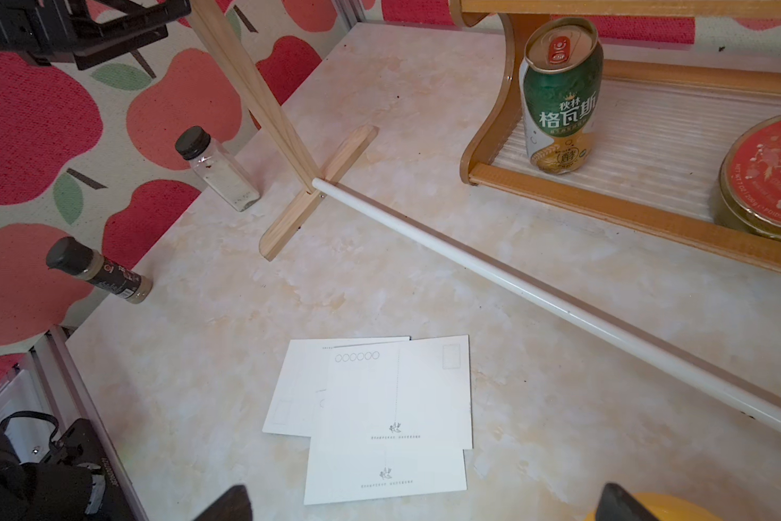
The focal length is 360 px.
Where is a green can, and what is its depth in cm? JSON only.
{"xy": [561, 69], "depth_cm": 27.2}
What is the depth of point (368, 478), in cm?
30.4
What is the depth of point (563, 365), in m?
0.296
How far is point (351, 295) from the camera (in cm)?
39.8
